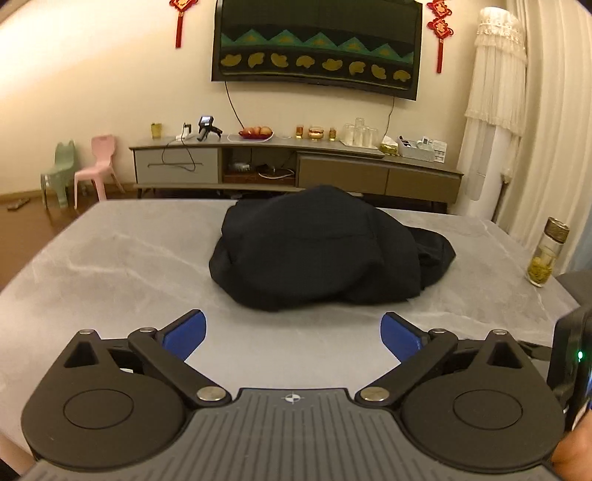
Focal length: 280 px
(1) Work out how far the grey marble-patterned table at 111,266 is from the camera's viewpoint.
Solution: Around 0.421 m.
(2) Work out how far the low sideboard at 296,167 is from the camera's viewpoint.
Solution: Around 1.644 m.
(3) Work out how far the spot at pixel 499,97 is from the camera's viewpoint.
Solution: Around 1.166 m.
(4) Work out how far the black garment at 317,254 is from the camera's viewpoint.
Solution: Around 0.382 m.
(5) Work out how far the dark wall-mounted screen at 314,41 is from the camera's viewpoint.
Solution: Around 1.361 m.
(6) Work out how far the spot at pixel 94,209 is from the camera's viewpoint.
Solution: Around 0.624 m.
